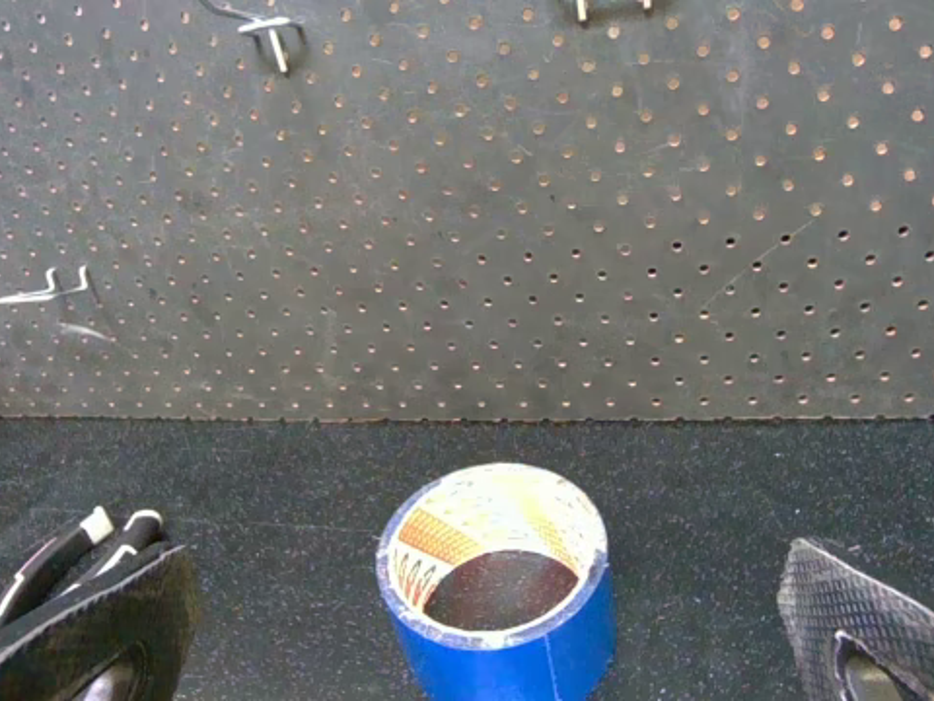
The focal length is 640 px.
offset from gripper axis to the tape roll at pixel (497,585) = Right by 0.1 cm / down by 15.3 cm
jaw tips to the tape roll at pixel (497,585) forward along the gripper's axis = 13.1 cm
